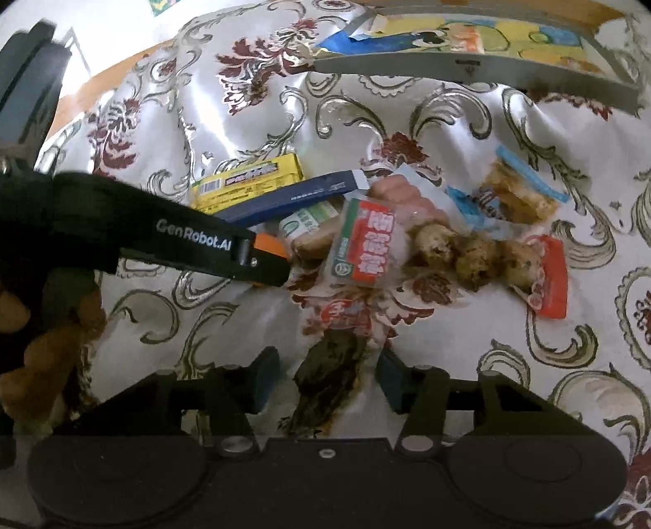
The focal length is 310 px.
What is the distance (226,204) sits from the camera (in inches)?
9.84

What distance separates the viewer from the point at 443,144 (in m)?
0.22

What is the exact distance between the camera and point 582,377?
0.10 metres

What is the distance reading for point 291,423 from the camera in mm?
128

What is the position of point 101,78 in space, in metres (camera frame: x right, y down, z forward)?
(-0.404, -0.344, 0.369)

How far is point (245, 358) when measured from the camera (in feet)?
0.53

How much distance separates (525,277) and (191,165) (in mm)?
302

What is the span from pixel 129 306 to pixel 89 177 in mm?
164

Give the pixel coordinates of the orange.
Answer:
(271,243)

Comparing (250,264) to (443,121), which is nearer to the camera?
(250,264)

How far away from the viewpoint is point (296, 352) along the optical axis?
0.525ft

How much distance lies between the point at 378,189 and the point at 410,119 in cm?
6.7

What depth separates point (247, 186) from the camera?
256 millimetres

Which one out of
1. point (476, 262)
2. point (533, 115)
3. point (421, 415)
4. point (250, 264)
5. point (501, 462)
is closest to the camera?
point (501, 462)

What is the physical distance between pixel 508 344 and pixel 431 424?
4.06 inches

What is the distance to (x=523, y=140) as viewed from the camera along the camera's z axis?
18.9 centimetres

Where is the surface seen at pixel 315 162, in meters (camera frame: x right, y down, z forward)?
(-0.009, -0.093, 0.271)

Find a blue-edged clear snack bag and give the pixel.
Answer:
[518, 194]

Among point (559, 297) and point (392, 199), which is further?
point (392, 199)
